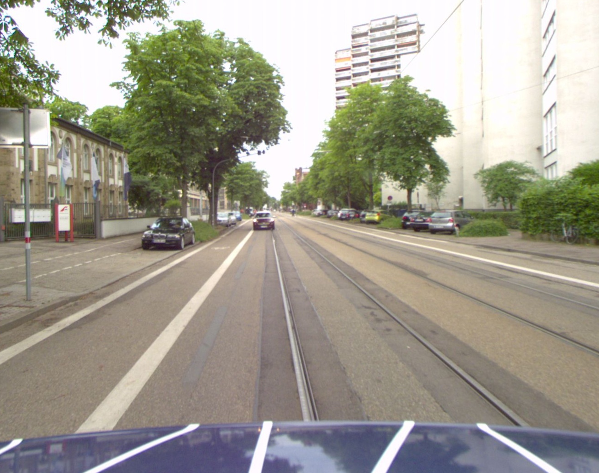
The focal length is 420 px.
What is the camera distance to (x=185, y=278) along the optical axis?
1063 cm

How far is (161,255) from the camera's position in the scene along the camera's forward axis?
52.4ft

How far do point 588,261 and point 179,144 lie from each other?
2093cm

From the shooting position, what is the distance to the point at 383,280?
10.00 meters

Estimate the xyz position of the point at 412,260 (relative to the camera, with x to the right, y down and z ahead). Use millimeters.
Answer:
(3537, 732, 13777)

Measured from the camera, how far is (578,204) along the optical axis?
16.1m

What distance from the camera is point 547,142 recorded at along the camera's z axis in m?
31.2

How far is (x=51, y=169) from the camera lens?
87.6 ft

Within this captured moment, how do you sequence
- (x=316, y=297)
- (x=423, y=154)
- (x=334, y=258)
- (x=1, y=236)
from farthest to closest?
1. (x=423, y=154)
2. (x=1, y=236)
3. (x=334, y=258)
4. (x=316, y=297)

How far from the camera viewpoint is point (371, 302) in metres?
7.70

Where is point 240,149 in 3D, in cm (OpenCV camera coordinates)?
(-540, -767, 3610)

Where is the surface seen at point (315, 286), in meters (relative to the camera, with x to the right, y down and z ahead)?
(0.30, 1.07, 9.25)

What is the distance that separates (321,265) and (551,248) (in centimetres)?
976

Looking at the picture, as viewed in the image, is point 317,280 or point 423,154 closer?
point 317,280

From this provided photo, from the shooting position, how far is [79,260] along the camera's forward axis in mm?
13857

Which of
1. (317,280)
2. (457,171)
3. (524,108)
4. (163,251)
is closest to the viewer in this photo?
(317,280)

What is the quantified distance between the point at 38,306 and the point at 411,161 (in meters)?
29.0

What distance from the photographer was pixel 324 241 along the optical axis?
2192cm

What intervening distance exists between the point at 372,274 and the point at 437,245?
10.7 m

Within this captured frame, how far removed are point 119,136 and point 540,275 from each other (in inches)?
1920

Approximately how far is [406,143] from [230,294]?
2772 cm

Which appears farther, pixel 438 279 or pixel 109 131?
pixel 109 131

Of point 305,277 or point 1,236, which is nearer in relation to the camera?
point 305,277
